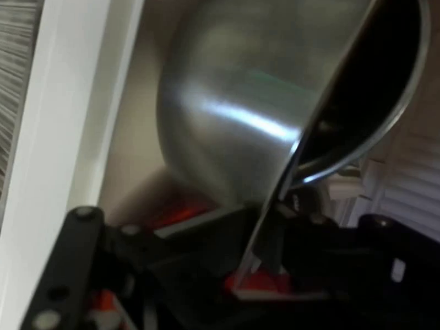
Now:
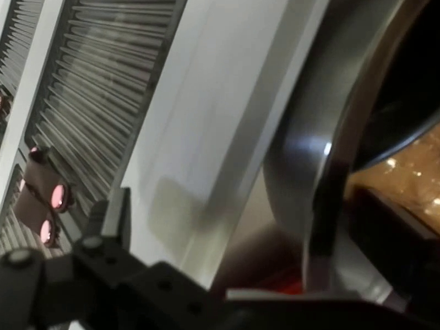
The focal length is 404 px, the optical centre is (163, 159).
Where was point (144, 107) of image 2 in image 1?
[27, 77]
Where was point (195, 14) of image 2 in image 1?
out of view
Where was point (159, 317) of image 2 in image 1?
on the gripper
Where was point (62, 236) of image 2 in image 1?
out of view
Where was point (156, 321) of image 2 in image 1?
on the gripper
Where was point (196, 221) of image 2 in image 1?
[73, 166]
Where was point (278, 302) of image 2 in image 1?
on the gripper
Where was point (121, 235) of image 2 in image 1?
on the gripper
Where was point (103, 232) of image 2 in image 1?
on the gripper
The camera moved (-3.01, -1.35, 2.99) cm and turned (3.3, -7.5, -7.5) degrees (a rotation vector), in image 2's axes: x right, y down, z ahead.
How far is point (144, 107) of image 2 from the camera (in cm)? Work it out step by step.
Same point in image 1: (27, 77)
Lens distortion: small
Corrected for the turn = (27, 77) rotated by (-3.3, 7.5, 7.5) degrees = (94, 90)
Parallax in x = 94 − 144 = -50 px
Pixels from centre = 94 − 163 = -69 px
Depth = (focal length × move right − pixels from centre × move ahead) ÷ parallax = (404 × (-3.01) − (-69) × 2.99) ÷ (-50) = (-1216.04 − (-206.31)) ÷ (-50) = -1009.73 ÷ (-50) = 20.2 cm
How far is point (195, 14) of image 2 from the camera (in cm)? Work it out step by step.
Same point in image 1: out of view, so can't triangulate
Estimated depth ≈ 18.3 cm
